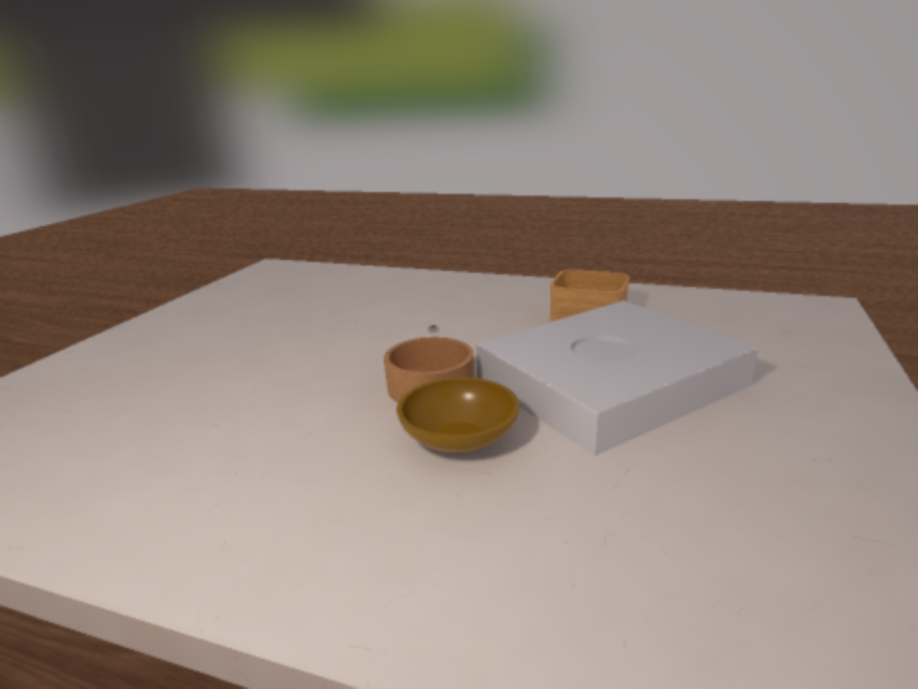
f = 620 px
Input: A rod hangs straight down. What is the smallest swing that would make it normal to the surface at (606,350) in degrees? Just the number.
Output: 1
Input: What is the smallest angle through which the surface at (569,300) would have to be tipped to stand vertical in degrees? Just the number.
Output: 0
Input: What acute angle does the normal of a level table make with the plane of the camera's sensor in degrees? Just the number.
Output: 24
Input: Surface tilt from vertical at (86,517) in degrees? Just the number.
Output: 90
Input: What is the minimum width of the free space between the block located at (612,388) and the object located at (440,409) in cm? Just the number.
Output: 2
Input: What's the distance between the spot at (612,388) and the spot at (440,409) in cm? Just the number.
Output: 13
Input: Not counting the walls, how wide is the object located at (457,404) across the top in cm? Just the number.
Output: 8
